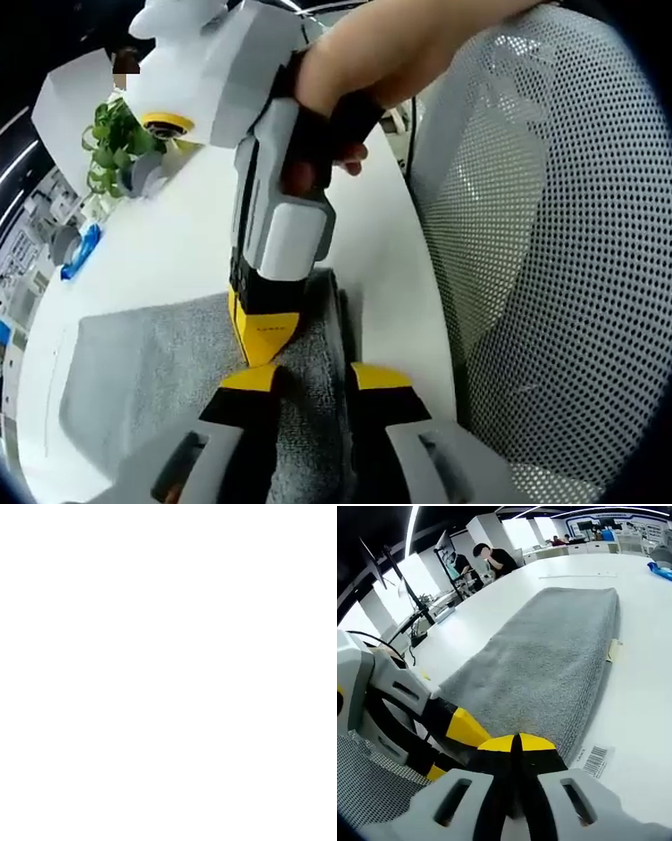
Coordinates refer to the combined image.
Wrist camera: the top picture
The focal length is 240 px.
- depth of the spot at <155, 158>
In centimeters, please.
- 38.3cm
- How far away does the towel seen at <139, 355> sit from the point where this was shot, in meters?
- 0.140m
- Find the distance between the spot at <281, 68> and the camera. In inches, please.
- 2.6in
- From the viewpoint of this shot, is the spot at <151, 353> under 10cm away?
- No
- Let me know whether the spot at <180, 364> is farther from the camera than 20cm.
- No
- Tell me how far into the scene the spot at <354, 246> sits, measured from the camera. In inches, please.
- 7.1in
